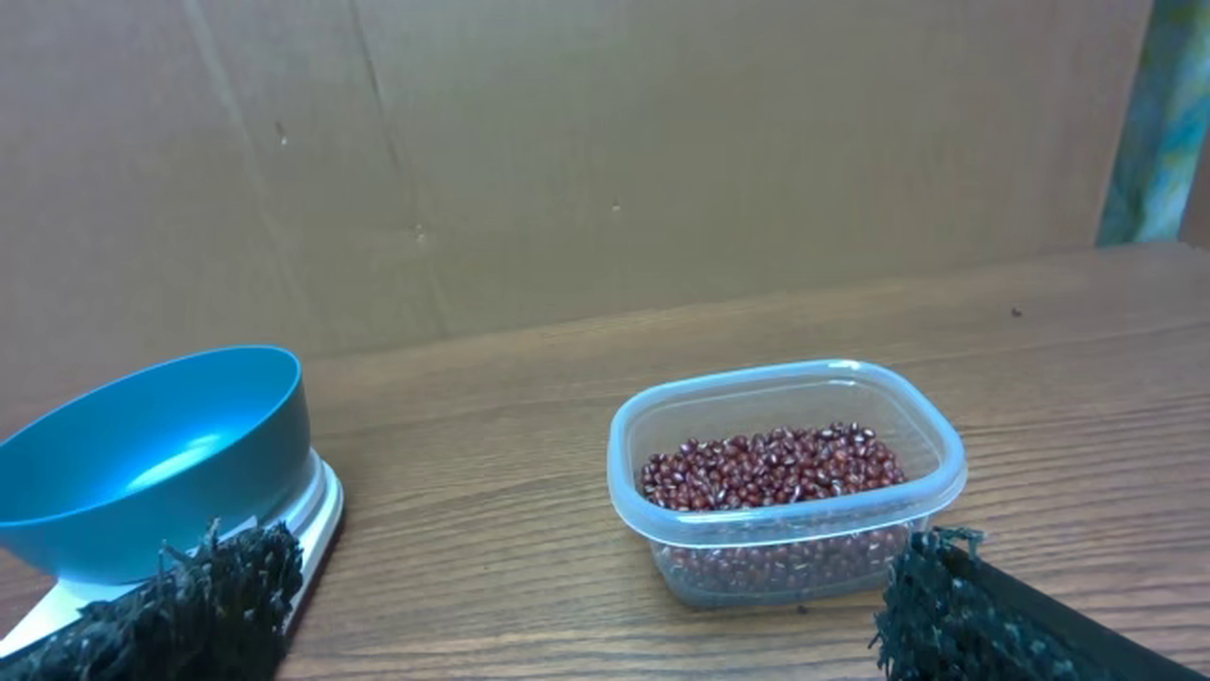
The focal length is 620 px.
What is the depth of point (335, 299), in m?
0.63
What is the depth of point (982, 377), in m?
0.44
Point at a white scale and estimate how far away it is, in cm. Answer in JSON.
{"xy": [312, 511], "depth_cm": 37.0}
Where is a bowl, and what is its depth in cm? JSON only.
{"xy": [808, 549], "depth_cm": 26.3}
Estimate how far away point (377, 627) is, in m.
0.32
